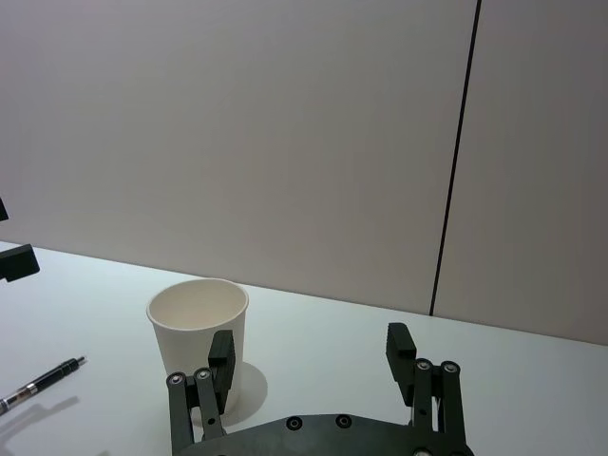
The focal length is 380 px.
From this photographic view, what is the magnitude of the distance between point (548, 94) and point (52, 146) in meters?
0.734

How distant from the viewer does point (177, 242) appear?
635 mm

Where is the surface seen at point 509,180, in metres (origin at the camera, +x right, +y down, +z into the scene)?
(0.250, -0.058, 0.447)

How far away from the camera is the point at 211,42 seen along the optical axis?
1.632ft

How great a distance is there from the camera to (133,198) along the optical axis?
0.628 meters

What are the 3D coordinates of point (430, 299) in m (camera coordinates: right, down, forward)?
(0.185, 0.102, 0.534)

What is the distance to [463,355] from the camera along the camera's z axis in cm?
46.9

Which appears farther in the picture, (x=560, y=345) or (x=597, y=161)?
(x=560, y=345)

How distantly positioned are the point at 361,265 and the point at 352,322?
0.271 ft

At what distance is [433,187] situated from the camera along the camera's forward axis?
0.478 metres

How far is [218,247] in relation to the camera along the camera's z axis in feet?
2.014

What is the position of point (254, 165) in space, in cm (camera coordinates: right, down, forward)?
(-6.9, -9.1, 54.4)

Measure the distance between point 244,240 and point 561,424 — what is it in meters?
0.455

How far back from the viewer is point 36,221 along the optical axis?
2.339 ft

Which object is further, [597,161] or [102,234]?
[102,234]

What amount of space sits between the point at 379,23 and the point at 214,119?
25.3cm

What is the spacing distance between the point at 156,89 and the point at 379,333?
47.2cm

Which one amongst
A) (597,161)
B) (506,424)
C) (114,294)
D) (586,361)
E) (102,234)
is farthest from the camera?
(102,234)

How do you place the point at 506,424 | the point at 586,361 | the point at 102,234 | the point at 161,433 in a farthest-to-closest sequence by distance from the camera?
1. the point at 102,234
2. the point at 586,361
3. the point at 506,424
4. the point at 161,433

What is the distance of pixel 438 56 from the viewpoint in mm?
425

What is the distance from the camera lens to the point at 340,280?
568 mm

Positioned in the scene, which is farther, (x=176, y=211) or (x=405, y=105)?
(x=176, y=211)

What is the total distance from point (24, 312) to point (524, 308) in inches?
27.21
